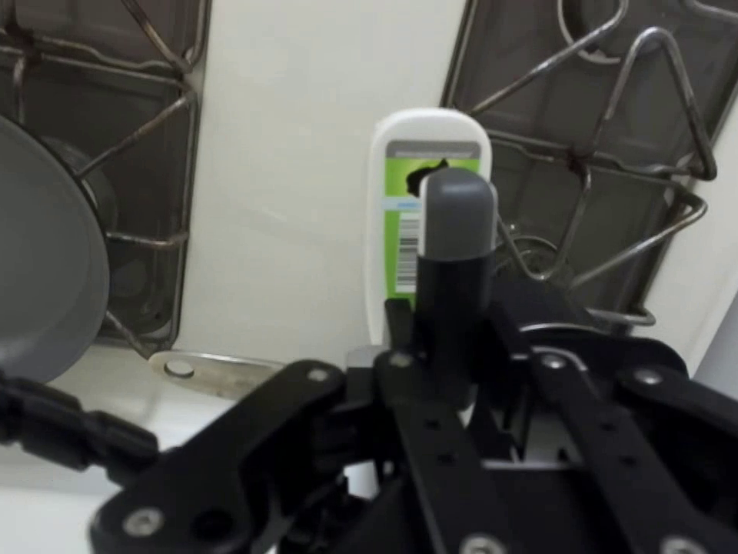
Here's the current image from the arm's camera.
Question: Could you estimate how far the point at (x=422, y=78) is from the camera? Roughly is fine.
Answer: 40 cm

Question: How far away from the viewer does the point at (x=683, y=221) sit? Roughly is fine.
Answer: 45 cm

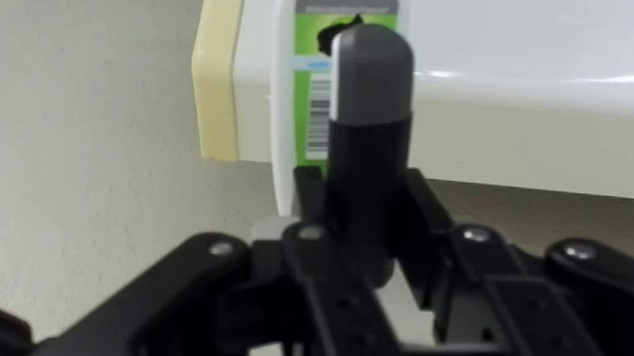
Question: Could you estimate how far the point at (x=196, y=88) is from the camera? Roughly is fine.
Answer: 31 cm

Question: How far away from the viewer does the point at (x=362, y=261) sit? Roughly is fine.
Answer: 16 cm

